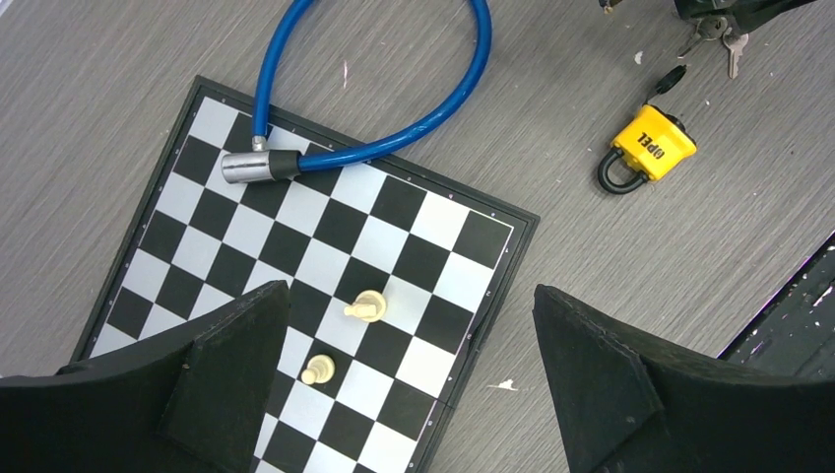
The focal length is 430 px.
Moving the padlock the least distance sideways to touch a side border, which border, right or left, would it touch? right
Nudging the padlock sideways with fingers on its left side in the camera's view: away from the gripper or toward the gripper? away from the gripper
